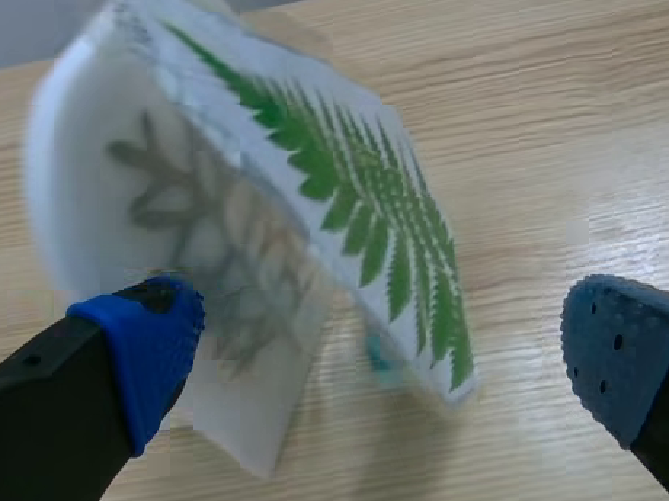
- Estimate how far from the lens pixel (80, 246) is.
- Around 11.7 cm.
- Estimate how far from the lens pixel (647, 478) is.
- Around 18.4 cm.
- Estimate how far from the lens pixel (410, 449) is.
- Around 20.5 cm.
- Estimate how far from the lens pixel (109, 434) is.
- Around 9.5 cm.
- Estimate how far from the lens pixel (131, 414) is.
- Around 9.9 cm.
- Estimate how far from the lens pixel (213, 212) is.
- Around 14.6 cm.
